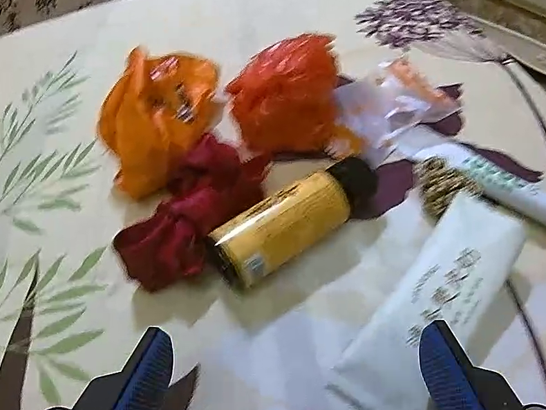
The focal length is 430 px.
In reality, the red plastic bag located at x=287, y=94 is 4.8 centimeters wide.
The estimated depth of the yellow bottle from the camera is 14.9 centimeters.
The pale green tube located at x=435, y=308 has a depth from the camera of 13.6 centimeters.
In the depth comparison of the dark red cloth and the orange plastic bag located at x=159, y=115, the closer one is the dark red cloth.
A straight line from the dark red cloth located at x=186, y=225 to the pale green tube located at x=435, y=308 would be 9.2 centimeters long.
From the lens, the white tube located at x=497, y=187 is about 17.2 centimeters away.
